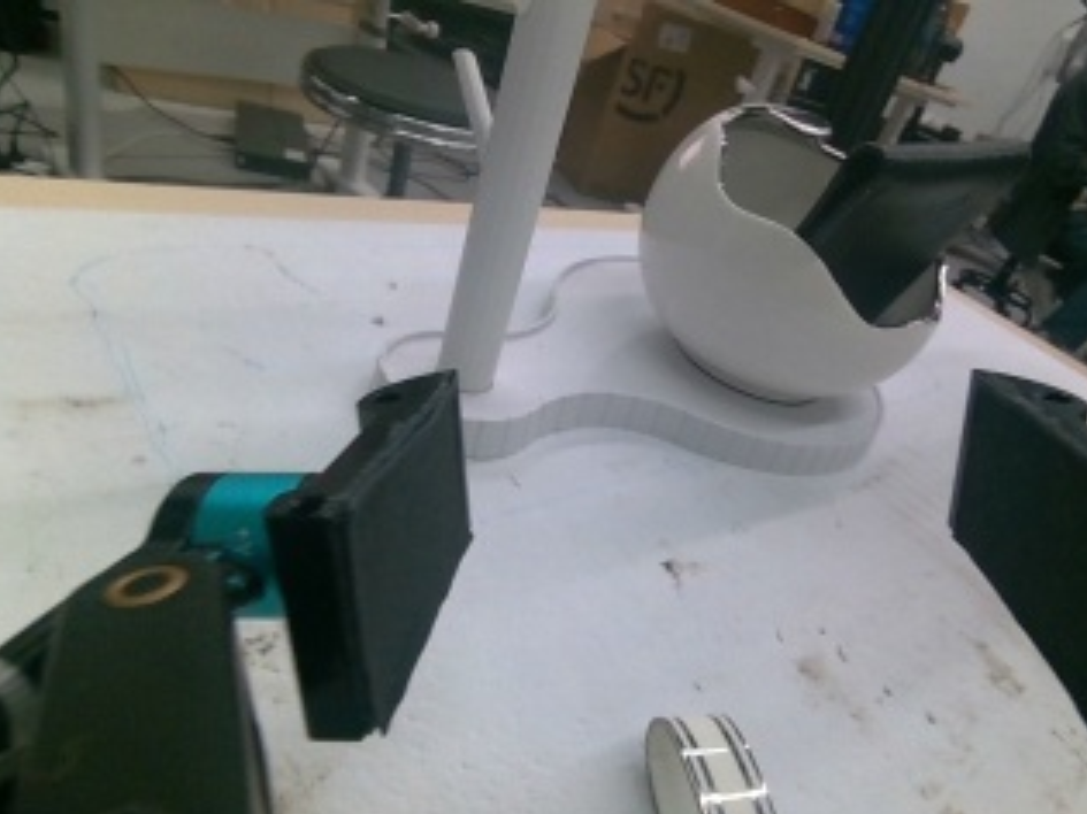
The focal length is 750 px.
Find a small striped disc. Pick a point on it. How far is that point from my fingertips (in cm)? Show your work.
Where the fingertips would meet: at (709, 463), depth ~ 11.4 cm
Small striped disc: at (709, 774), depth ~ 15.6 cm
Ahead = object depth - fingertip depth = 15.6 - 11.4 = 4.2 cm
Right of the fingertips ~ 0.4 cm
Down from the fingertips ~ 6.8 cm
Distance = sqrt(ahead**2 + right**2 + down**2) = sqrt(4.2**2 + 0.4**2 + 6.8**2) = 8.0 cm
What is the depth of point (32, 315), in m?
0.232
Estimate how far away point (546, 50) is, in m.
0.203
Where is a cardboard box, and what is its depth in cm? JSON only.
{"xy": [674, 67], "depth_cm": 246.7}
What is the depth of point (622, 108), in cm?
250.9
